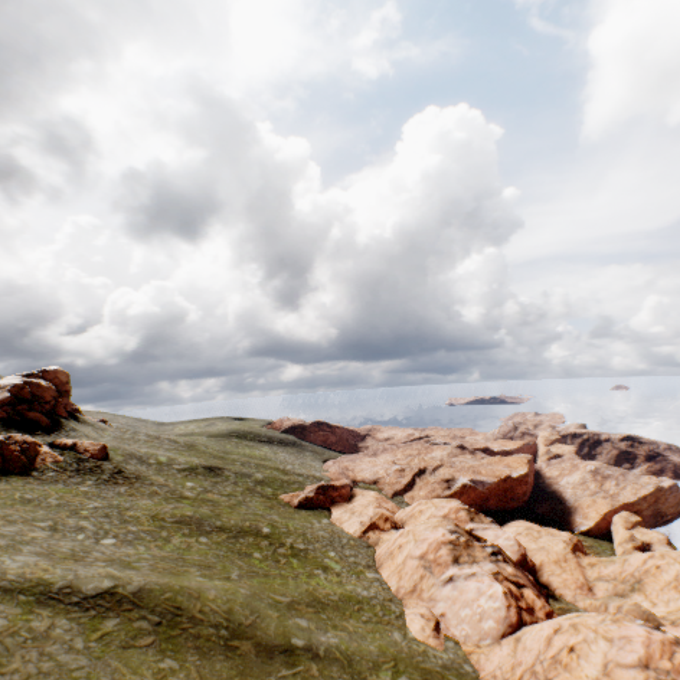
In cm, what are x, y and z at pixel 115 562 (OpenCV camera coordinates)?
(-1444, 1457, 2904)

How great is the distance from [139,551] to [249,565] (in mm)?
8583

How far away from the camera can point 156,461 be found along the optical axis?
194ft

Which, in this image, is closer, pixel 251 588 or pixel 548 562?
pixel 251 588

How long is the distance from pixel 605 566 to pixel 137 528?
50.2 metres

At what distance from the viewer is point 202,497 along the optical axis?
51.7m

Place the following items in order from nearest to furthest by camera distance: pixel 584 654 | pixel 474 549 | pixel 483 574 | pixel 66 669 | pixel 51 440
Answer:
pixel 66 669, pixel 584 654, pixel 483 574, pixel 474 549, pixel 51 440

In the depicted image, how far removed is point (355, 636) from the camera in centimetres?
2811

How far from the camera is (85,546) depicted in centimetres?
3100

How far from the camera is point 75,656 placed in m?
18.8

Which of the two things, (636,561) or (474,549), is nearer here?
(474,549)

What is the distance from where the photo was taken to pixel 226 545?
1561 inches

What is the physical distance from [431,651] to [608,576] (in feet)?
102

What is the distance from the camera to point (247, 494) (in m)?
57.9

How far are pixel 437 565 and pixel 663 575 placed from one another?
1054 inches

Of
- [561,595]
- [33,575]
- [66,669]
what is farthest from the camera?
[561,595]

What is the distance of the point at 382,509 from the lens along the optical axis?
56.1 m

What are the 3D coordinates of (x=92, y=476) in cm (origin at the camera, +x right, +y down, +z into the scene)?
(-2601, 1472, 4822)

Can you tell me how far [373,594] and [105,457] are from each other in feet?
112

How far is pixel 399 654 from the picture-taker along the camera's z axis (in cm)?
2704

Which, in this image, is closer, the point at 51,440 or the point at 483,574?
the point at 483,574

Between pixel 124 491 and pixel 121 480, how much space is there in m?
3.09

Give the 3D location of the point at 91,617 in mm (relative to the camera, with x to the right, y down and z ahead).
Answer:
(-11979, 13528, 21523)
